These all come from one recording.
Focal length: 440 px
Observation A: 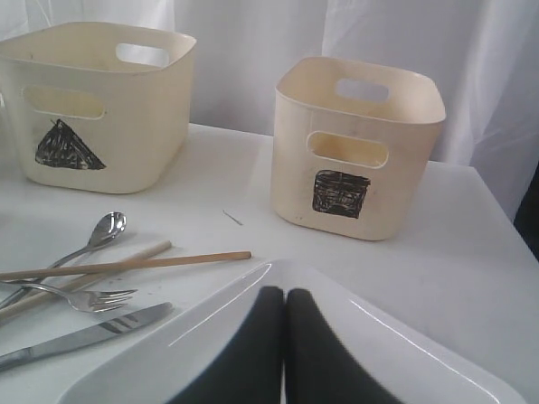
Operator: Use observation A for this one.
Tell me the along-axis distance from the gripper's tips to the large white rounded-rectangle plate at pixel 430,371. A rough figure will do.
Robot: 16 centimeters
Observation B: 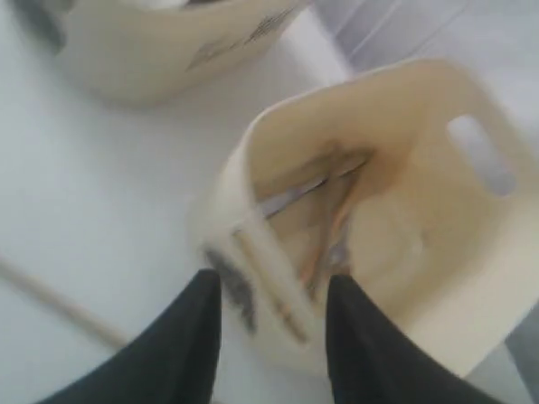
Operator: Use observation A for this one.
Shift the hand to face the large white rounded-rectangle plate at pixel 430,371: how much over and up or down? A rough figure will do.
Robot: 11 centimeters right, 16 centimeters down
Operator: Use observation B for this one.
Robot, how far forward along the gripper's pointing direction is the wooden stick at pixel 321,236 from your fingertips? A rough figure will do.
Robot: 25 centimeters
